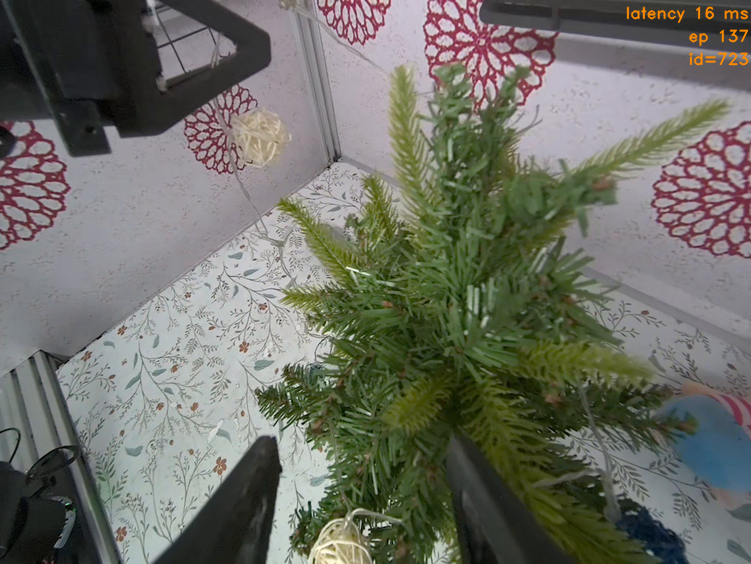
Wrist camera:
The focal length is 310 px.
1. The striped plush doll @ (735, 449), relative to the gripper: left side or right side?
right
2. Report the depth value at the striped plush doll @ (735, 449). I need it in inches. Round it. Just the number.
12
